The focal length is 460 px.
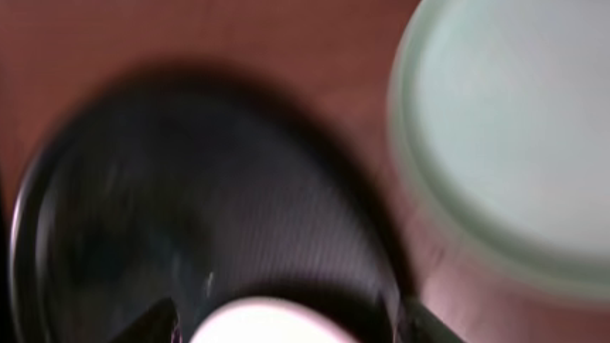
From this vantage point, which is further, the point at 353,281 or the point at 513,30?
the point at 353,281

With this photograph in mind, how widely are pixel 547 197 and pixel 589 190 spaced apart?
19mm

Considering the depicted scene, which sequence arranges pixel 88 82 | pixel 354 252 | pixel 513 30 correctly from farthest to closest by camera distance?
pixel 88 82 → pixel 354 252 → pixel 513 30

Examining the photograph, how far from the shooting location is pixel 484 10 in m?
0.234

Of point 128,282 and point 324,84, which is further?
point 128,282

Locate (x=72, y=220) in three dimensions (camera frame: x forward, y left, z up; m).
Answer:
(0.383, 0.200, -0.042)

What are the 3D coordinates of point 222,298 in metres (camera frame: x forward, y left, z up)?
(0.331, 0.060, -0.092)

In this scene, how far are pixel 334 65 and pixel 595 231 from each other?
163mm

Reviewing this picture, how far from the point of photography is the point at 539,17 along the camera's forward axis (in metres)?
0.227

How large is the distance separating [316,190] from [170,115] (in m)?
0.122

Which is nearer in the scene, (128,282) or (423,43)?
(423,43)

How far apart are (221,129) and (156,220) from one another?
96 millimetres

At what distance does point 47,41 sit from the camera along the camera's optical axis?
1.244 feet

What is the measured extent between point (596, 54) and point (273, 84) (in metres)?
0.176

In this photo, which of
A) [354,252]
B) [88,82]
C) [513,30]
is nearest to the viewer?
[513,30]

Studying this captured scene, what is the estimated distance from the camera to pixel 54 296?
1.336ft

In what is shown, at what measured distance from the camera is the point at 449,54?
0.243 metres

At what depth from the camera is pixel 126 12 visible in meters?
0.341

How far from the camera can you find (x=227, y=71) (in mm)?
313

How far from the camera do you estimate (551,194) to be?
0.237 m

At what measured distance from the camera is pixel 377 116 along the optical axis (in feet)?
0.903

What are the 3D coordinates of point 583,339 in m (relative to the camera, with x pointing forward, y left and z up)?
(0.246, -0.145, -0.087)
